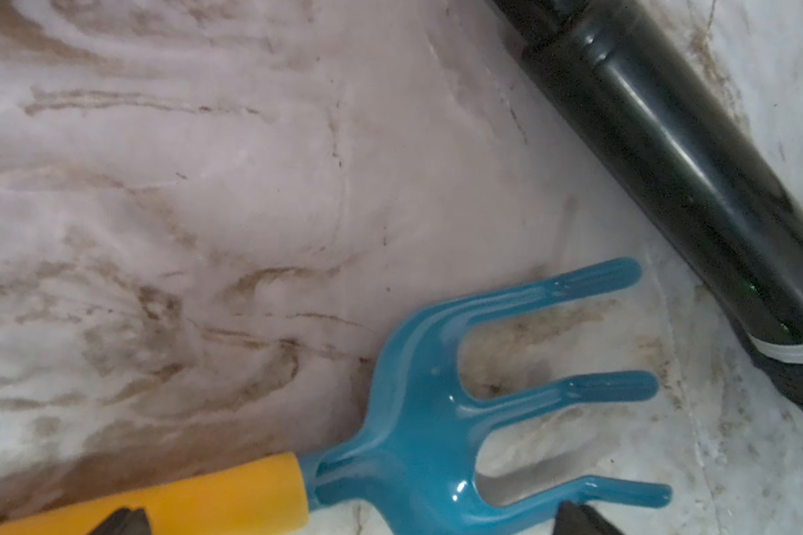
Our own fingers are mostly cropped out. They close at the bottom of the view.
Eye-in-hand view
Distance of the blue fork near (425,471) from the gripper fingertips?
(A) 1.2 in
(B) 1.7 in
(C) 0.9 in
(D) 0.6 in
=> (B)
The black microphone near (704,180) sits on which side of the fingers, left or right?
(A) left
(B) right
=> (B)
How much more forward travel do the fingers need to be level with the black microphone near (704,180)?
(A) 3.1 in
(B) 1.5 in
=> (A)
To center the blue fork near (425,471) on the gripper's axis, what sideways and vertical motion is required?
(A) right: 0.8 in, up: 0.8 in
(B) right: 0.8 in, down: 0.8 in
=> (B)
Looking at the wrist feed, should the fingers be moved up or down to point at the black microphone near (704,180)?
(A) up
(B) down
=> (A)
